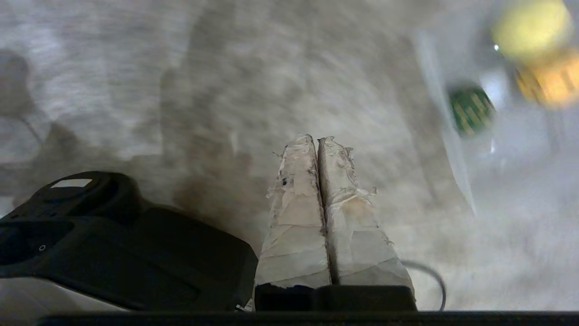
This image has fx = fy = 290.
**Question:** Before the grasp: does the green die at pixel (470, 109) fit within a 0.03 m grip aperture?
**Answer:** no

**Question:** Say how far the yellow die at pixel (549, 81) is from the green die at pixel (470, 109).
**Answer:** 0.101 m

